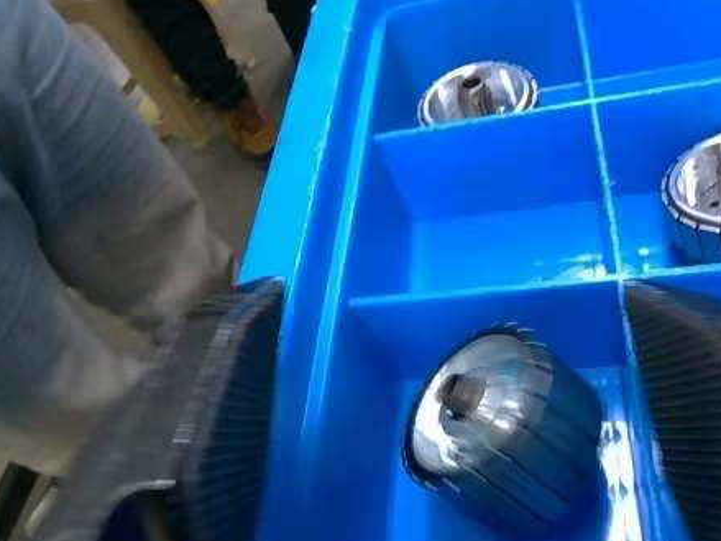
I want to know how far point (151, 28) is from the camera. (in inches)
The camera is 39.2 inches from point (151, 28).
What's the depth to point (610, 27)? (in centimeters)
Depth: 17.2 centimeters.
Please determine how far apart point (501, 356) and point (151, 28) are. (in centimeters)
My estimate is 102.5 centimeters.
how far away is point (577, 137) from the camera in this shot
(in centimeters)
Looks like 14.9 centimeters.
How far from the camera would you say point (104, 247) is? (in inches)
Its depth is about 25.2 inches.
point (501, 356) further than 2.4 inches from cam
yep
